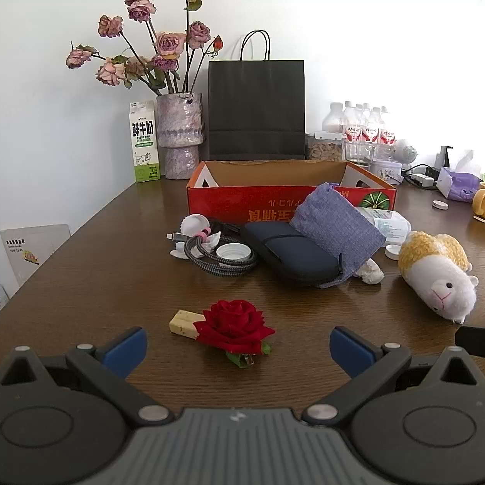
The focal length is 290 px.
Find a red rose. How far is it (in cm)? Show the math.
Pixel: (233, 326)
Opposite edges: (203, 314), (265, 336)
Size in the image = √((265 - 203)² + (336 - 314)²) = 66 px
True size ≈ 5.2 cm
Distance = focal length × true size / size in the image = 290 × 5.2 / 66 = 22.8 cm
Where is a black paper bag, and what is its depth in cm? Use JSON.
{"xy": [257, 112], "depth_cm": 68.3}
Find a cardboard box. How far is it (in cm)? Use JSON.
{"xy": [229, 192], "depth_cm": 40.3}
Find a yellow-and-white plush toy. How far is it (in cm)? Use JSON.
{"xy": [433, 265], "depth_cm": 24.6}
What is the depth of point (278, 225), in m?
0.368
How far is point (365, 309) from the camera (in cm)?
26.9
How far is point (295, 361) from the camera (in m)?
0.219
